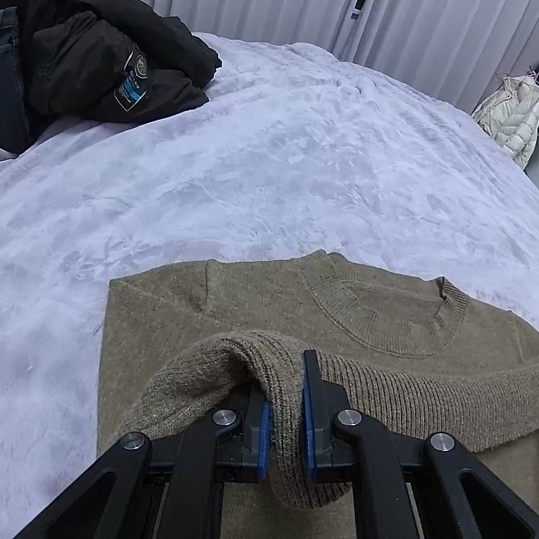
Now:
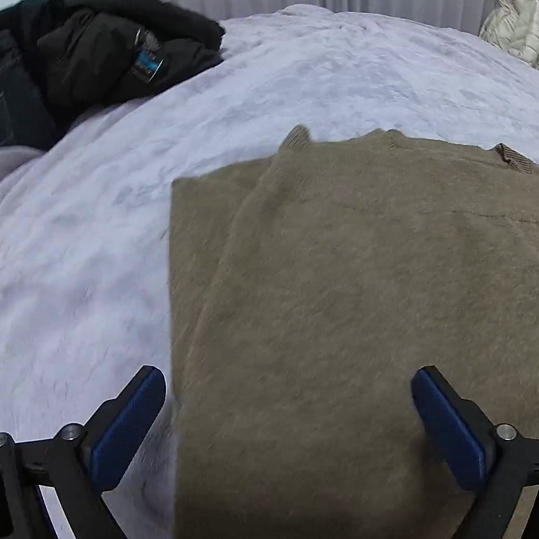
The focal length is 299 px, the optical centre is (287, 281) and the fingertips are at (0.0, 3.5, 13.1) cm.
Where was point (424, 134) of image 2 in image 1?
[368, 258]
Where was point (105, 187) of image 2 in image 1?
[55, 242]
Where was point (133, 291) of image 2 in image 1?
[68, 380]
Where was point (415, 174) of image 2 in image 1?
[339, 317]
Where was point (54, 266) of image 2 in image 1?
[2, 321]
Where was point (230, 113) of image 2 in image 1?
[187, 188]
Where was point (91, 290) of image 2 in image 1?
[33, 364]
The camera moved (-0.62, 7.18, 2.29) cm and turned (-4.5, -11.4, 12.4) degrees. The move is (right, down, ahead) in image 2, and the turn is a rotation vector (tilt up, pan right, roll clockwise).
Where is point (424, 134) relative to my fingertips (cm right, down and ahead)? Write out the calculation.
In image 1: (368, 258)
Lens distortion: too large to triangulate
Estimated depth ~ 23.5 cm
Right of the camera ~ 12.9 cm
Down from the camera ~ -13.8 cm
Offset = (right, down, depth) - fingertips = (12.9, -13.8, 23.5) - (0.0, 3.5, 13.1) = (12.9, -17.3, 10.4) cm
If I closed now, would that point be between the fingertips? no
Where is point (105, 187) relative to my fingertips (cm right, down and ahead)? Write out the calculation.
In image 1: (55, 242)
Lens distortion: too large to triangulate
Estimated depth ~ 22.1 cm
Right of the camera ~ -16.2 cm
Down from the camera ~ -8.4 cm
Offset = (right, down, depth) - fingertips = (-16.2, -8.4, 22.1) - (0.0, 3.5, 13.1) = (-16.2, -11.9, 9.0) cm
If I closed now, would that point be between the fingertips? no
